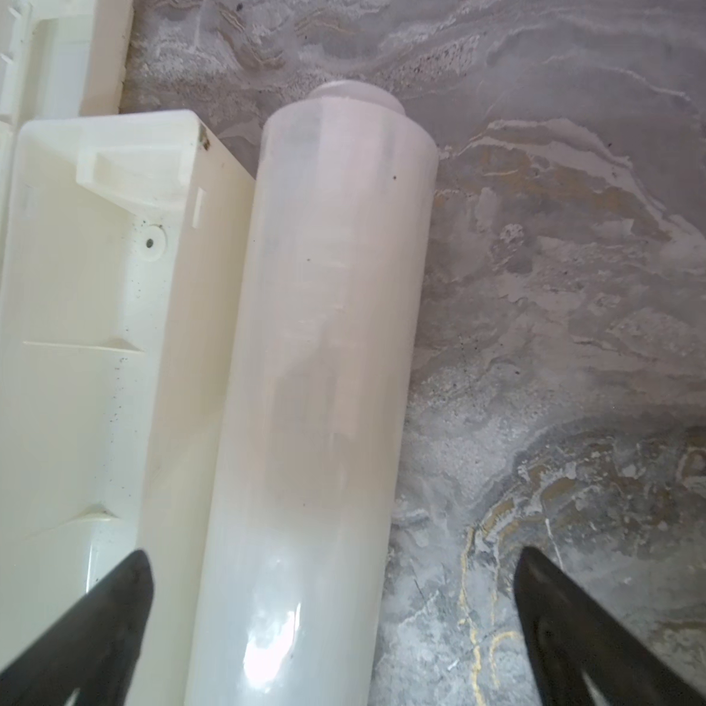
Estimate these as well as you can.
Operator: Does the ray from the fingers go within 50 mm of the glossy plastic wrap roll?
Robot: Yes.
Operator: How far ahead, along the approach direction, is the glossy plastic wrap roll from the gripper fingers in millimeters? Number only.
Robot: 21
